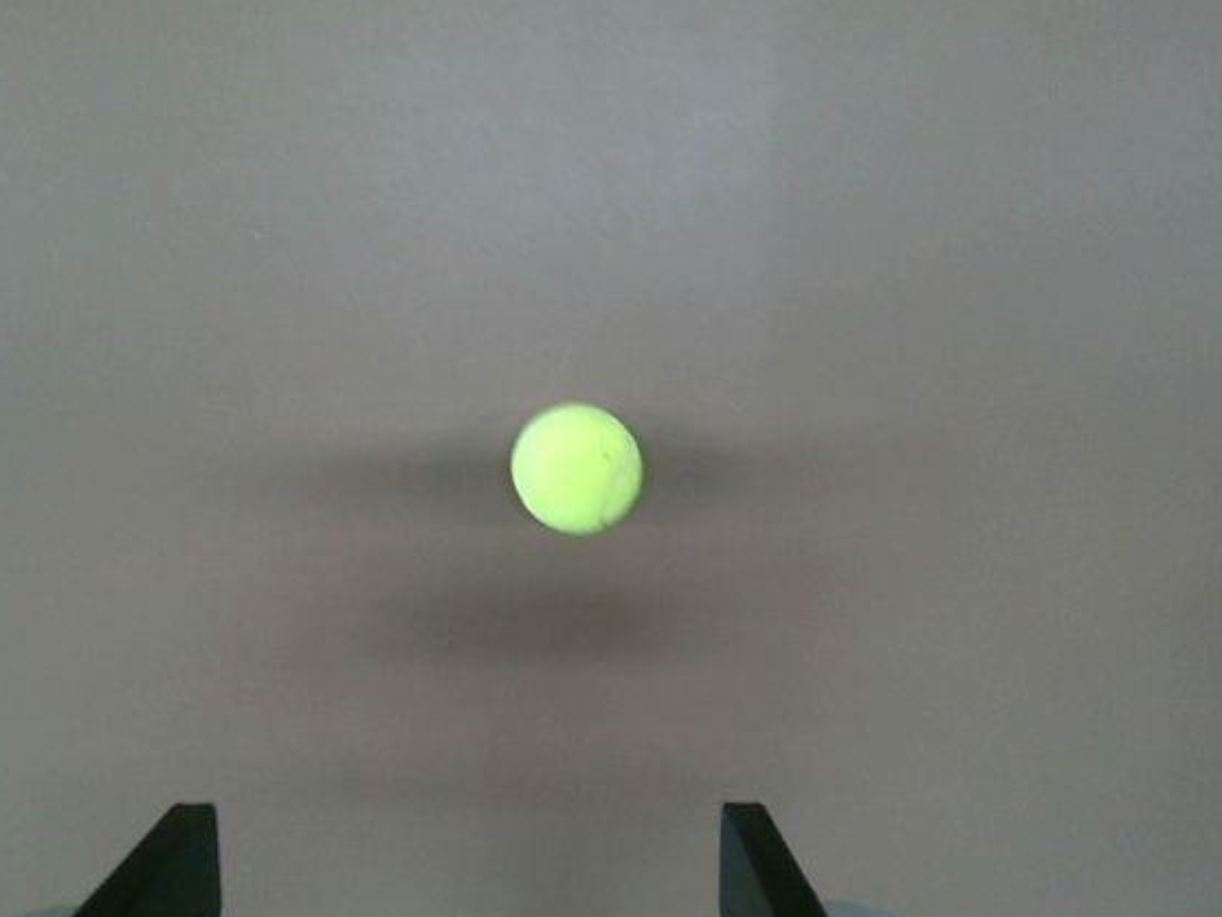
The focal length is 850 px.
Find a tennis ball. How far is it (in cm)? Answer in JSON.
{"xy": [579, 471], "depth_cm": 41.5}
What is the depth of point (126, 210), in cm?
44.2
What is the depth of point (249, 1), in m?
0.415
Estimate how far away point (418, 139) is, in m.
0.429
